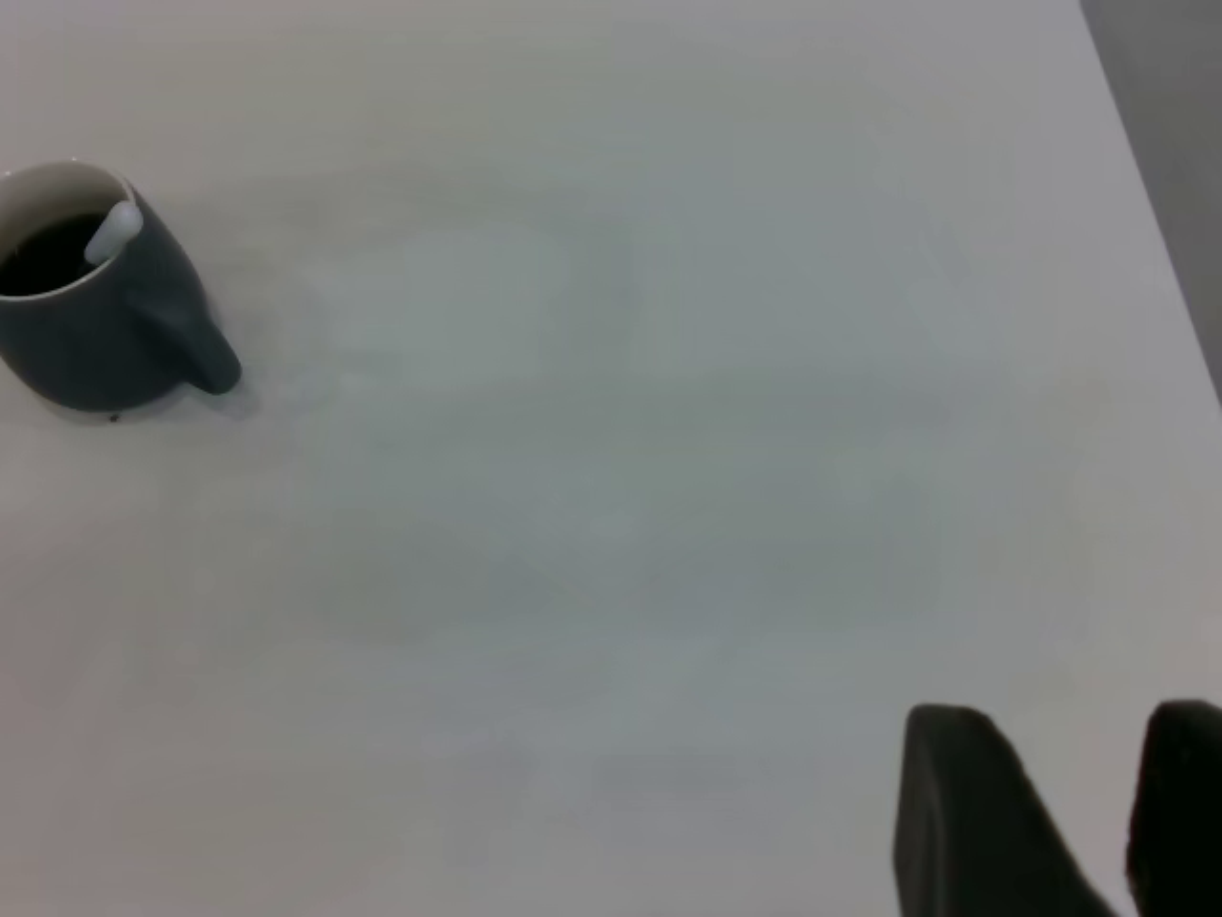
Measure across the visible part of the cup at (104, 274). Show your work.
True span ≈ 11.1 cm
Edges: (85, 164), (129, 407)
Span in pixels = sqrt((129 - 85)^2 + (407 - 164)^2) = 247 px
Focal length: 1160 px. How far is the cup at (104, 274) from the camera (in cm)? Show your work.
Depth = focal length * true span / span in pixels = 1160 * 11.1 / 247 = 52.1 cm
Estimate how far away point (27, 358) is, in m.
0.51
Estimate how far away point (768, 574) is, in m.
0.51
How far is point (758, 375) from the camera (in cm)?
55.9
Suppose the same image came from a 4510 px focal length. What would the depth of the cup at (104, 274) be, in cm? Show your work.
Depth = focal length * true span / span in pixels = 4510 * 11.1 / 247 = 202.7 cm
